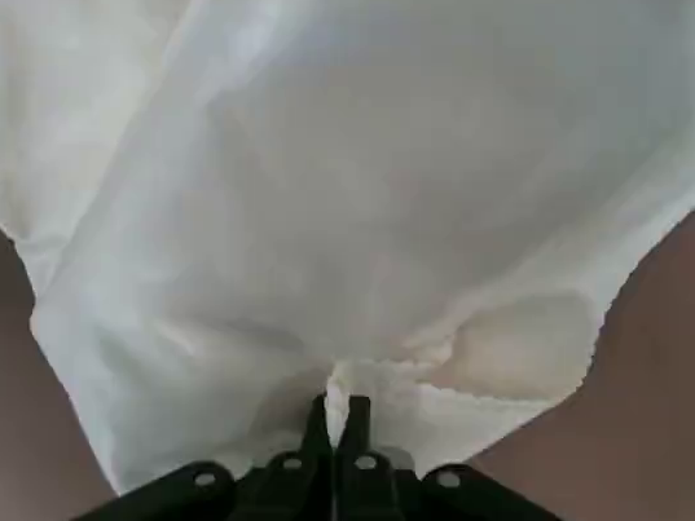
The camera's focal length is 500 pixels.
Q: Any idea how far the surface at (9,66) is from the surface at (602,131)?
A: 24.5 centimetres.
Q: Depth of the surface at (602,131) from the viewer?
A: 21.0 centimetres.
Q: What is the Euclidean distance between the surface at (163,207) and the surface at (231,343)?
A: 5.8 centimetres.
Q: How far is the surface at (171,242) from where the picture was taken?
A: 19.5 centimetres.
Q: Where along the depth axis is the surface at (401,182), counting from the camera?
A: 20.8 centimetres.
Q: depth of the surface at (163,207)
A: 19.6 centimetres.
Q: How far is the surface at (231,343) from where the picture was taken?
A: 19.3 centimetres.
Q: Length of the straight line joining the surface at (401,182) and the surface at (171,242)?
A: 9.4 centimetres.
